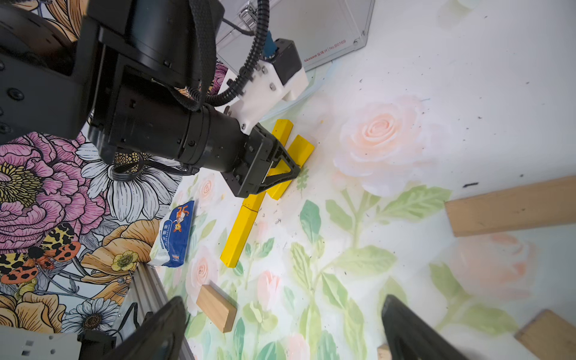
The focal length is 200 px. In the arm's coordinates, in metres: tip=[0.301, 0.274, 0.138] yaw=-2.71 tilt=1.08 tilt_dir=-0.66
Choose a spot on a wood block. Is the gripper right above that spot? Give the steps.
Wood block: pixel (493, 214)
Going straight down, the gripper lands at: (378, 297)
Offset right in the picture ≈ 0.094 m
Offset up in the picture ≈ 0.053 m
Picture right, in the arm's axes = (cos(yaw), sin(yaw)) = (cos(-2.71), sin(-2.71)) = (-0.908, -0.418)
Picture up, in the arm's axes = (-sin(yaw), cos(yaw)) = (0.418, -0.908)
Move = offset right · picture right + offset up · picture up = 0.094 · (-0.908, -0.418) + 0.053 · (0.418, -0.908) = (-0.063, -0.087) m
Target = tip + move = (0.301, 0.274) + (-0.063, -0.087) = (0.238, 0.187) m
Length of the move = √((-0.063)² + (-0.087)²) = 0.107 m
Lined up (within 0.02 m)? 0.107 ≥ 0.02, so no
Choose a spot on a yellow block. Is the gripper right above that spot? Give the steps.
Yellow block: pixel (247, 215)
Going straight down, the gripper lands at: (378, 297)
Offset right in the picture ≈ -0.178 m
Offset up in the picture ≈ 0.105 m
Picture right, in the arm's axes = (cos(yaw), sin(yaw)) = (cos(-2.71), sin(-2.71)) = (-0.908, -0.418)
Picture up, in the arm's axes = (-sin(yaw), cos(yaw)) = (0.418, -0.908)
Move = offset right · picture right + offset up · picture up = -0.178 · (-0.908, -0.418) + 0.105 · (0.418, -0.908) = (0.206, -0.021) m
Target = tip + move = (0.301, 0.274) + (0.206, -0.021) = (0.507, 0.253) m
Length of the move = √(0.206² + (-0.021)²) = 0.207 m
Lined up (within 0.02 m)? 0.207 ≥ 0.02, so no
